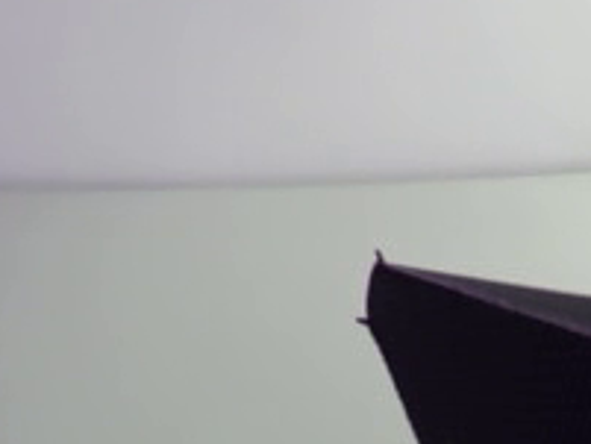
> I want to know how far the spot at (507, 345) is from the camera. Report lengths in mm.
80 mm
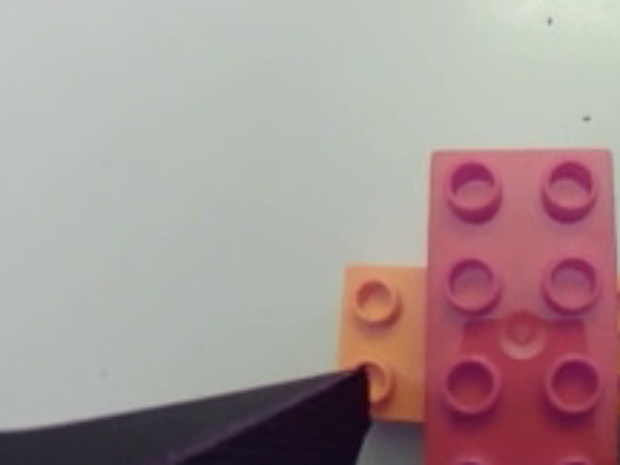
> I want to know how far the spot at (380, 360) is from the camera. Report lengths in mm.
126 mm
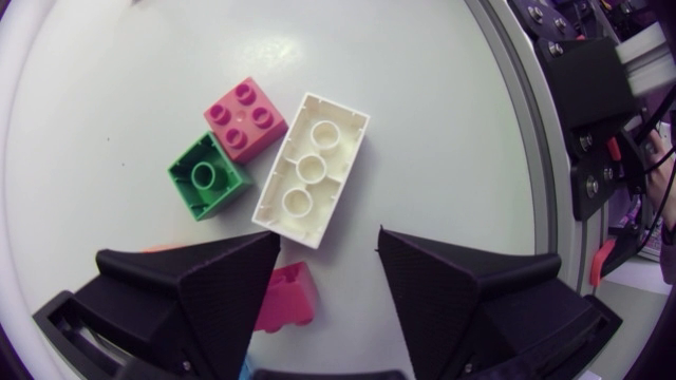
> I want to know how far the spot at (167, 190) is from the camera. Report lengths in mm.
123 mm
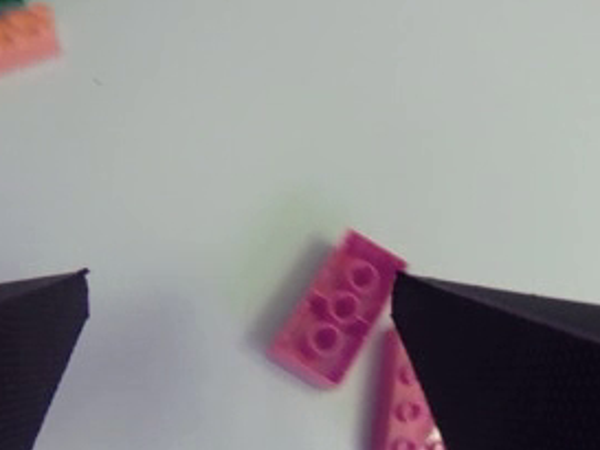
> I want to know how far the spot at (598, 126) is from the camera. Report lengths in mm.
305 mm
